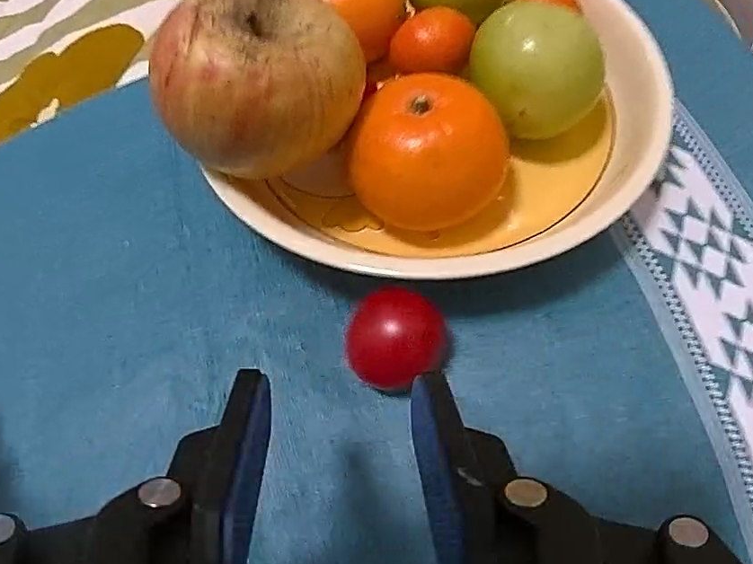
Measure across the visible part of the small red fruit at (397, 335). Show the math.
Actual span ≈ 3.3 cm
Opposite edges: (353, 371), (435, 306)
Span in the image = √((435 − 353)² + (371 − 306)²) = 105 px
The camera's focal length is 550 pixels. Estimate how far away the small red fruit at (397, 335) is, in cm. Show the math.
Depth = focal length × actual span ÷ span in the image = 550 × 3.3 ÷ 105 = 17.3 cm
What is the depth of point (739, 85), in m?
0.21
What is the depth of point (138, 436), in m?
0.19
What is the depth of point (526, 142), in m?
0.22
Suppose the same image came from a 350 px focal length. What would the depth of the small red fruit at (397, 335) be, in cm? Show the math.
Depth = focal length × actual span ÷ span in the image = 350 × 3.3 ÷ 105 = 11.0 cm
